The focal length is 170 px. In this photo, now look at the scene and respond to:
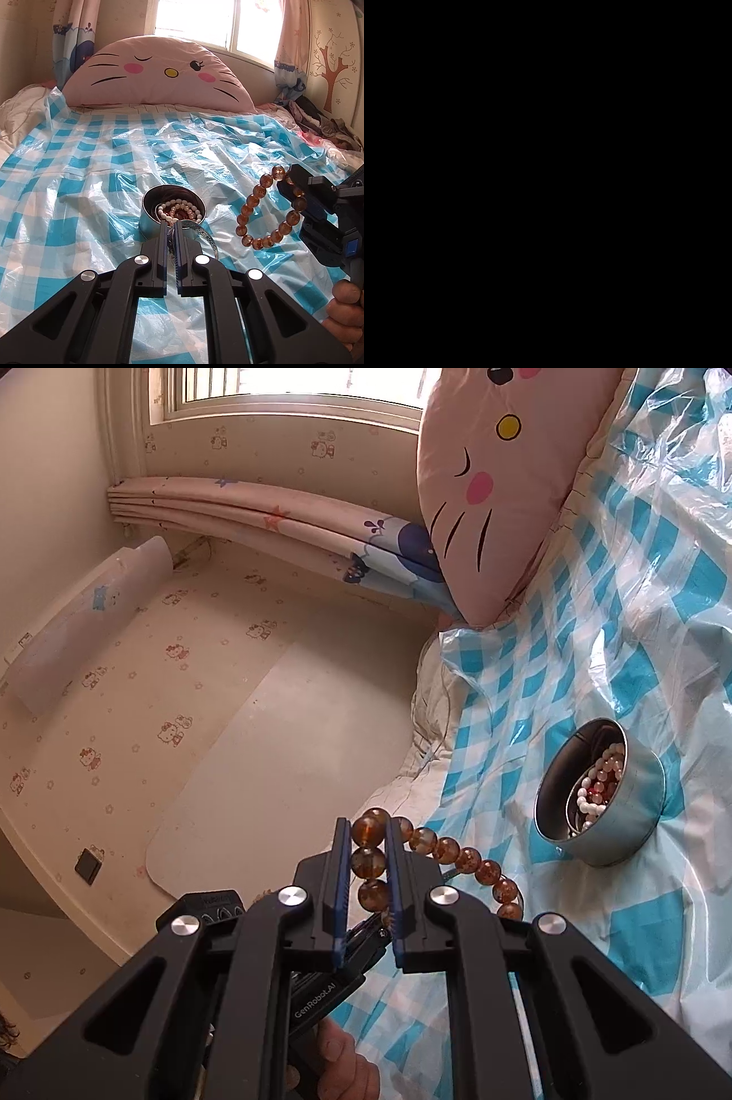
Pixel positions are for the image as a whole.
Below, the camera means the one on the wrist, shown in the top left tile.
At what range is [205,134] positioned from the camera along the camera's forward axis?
63.2cm

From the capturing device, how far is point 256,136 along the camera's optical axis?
26.58 inches

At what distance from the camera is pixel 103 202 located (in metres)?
0.268

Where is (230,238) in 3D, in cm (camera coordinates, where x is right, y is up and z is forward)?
(8.1, -9.2, 26.8)

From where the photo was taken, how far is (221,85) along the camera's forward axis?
0.841 meters

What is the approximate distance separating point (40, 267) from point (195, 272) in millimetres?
223

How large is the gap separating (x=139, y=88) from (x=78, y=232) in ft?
2.566

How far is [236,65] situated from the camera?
3.390 ft

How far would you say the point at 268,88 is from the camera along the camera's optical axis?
3.875 feet

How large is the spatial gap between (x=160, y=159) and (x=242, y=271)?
325 mm

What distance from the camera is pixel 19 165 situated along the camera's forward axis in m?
0.276

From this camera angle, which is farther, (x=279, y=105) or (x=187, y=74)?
(x=279, y=105)

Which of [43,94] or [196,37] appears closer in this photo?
[43,94]

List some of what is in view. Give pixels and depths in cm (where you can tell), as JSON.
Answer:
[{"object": "window", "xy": [213, 25]}, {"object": "white bead bracelet", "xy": [178, 208]}, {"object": "sheet", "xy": [62, 196], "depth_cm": 26.7}, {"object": "pink cat-face pillow", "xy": [157, 75], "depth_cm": 75.4}, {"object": "silver bangle", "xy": [201, 233]}]

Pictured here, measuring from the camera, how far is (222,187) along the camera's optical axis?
0.351m

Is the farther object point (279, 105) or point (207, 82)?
point (279, 105)

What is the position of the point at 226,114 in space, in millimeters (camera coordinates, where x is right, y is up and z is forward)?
(243, 359, 849)

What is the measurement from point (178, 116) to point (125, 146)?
0.380 m
